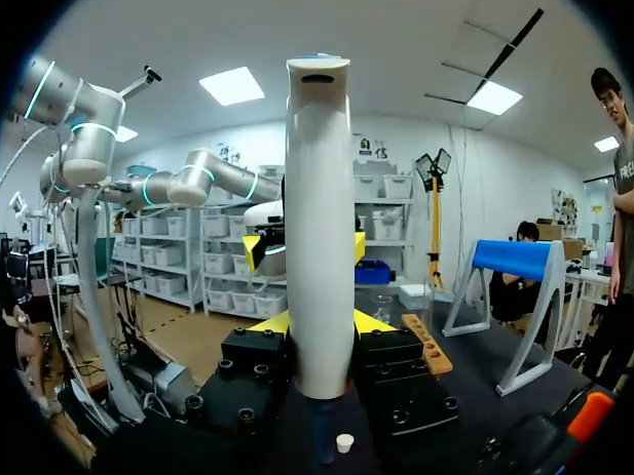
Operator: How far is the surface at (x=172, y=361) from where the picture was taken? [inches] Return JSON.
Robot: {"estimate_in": 32.9}
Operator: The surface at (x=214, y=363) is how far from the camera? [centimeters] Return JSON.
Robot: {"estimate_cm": 137.0}
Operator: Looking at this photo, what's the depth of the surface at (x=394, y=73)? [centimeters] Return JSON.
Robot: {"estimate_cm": 160.9}
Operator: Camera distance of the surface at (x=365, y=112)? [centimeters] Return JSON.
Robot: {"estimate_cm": 249.3}
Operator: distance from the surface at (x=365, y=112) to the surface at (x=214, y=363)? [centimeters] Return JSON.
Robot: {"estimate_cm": 324.0}
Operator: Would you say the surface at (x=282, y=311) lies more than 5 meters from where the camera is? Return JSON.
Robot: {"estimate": false}
